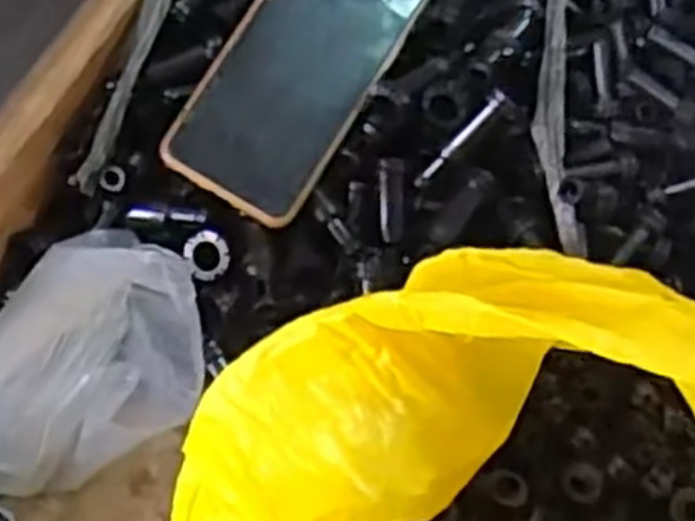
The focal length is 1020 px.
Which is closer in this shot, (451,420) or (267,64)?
(451,420)

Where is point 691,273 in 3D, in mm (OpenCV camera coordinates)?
(175, 7, 539)

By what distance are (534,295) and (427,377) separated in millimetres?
49

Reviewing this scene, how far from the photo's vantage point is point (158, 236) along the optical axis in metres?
0.531

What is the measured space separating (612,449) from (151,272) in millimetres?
220

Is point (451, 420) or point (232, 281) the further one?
point (232, 281)

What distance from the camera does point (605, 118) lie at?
536mm

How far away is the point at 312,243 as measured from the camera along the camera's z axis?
52.3cm

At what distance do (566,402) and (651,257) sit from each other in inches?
4.26

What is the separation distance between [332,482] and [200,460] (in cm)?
5.4

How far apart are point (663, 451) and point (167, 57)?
1.024 ft

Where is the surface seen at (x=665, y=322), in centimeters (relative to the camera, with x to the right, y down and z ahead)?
(9.8, 1.9, 32.5)

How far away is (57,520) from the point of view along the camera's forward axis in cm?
49.4

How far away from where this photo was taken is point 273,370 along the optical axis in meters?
0.362

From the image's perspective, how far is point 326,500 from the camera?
361mm

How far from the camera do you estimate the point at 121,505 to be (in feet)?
1.641

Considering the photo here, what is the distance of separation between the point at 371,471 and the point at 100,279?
0.157 m

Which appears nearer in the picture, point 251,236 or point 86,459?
point 86,459

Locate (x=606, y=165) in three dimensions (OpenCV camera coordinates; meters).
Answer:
(0.131, -0.048, 0.532)

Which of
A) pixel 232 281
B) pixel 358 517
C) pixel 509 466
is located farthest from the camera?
pixel 232 281

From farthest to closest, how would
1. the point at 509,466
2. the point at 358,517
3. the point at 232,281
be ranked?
the point at 232,281 → the point at 509,466 → the point at 358,517

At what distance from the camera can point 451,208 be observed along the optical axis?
21.20 inches

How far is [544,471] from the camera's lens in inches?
18.19
